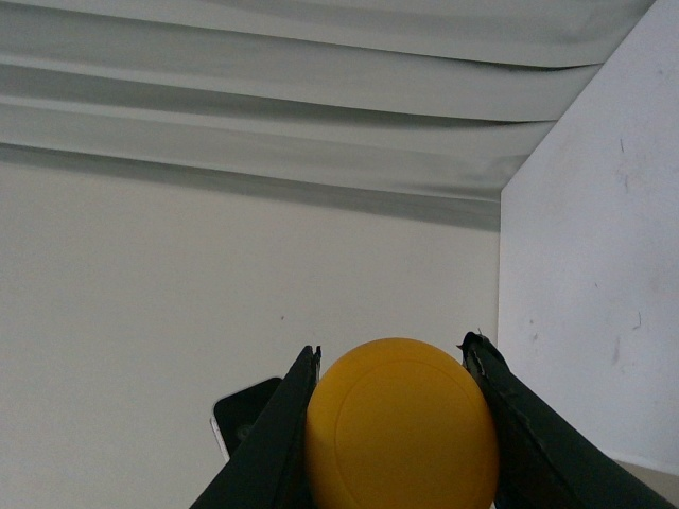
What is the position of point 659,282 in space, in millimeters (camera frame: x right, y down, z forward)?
(313, 23, 410)

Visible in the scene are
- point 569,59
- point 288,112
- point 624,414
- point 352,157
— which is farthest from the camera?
point 352,157

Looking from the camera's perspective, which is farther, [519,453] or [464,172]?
[464,172]

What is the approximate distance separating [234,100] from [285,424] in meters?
0.632

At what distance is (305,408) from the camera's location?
0.263 ft

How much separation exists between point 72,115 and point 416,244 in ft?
2.143

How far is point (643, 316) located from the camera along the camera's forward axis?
1.396ft

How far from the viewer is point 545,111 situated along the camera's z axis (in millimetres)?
631

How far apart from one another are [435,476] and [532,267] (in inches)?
27.02

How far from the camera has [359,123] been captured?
0.670 meters

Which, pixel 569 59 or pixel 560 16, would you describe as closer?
pixel 560 16

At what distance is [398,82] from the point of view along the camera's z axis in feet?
1.874

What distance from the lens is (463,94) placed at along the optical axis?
0.595m

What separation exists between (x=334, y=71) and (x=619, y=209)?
0.388 metres

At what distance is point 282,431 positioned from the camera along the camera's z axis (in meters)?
0.074

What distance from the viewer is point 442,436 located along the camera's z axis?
7.4cm

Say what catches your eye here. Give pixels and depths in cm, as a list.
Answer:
- cap (402, 429): 7.4 cm

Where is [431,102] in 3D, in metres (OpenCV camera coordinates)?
(0.132, -0.229, 0.612)
